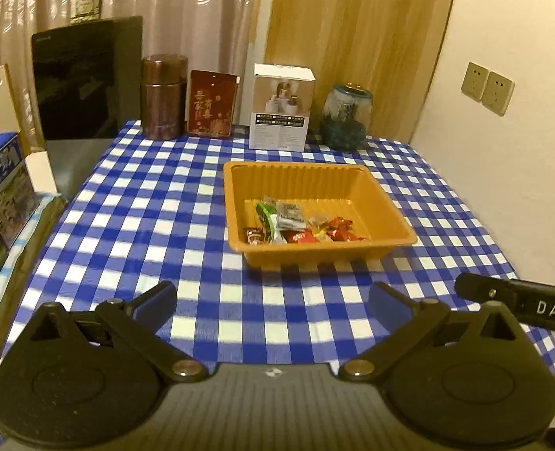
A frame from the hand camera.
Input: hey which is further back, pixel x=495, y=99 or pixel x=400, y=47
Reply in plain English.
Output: That's pixel x=400, y=47.
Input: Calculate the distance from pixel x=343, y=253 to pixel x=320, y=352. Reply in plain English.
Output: They're about 14.8 cm apart.
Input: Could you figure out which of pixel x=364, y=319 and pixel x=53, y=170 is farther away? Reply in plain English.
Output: Pixel x=53, y=170 is farther.
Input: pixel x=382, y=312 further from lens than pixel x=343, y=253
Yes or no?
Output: no
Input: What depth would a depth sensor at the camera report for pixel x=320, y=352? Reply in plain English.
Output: Roughly 32.3 cm.
